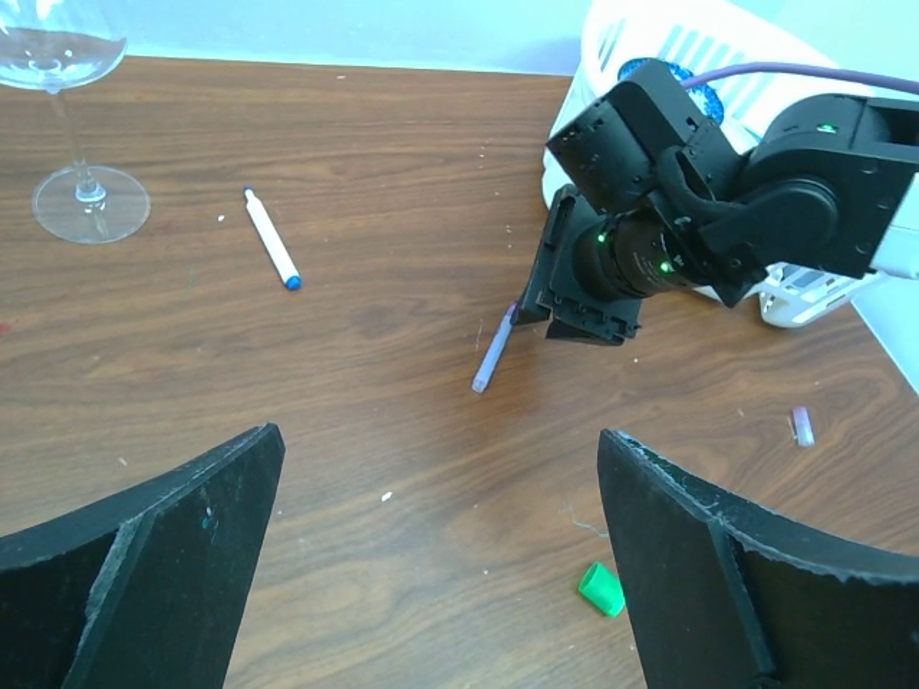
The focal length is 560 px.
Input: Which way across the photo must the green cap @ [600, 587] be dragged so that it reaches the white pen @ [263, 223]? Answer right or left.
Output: Left
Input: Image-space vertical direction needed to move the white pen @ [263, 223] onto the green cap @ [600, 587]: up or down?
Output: Down
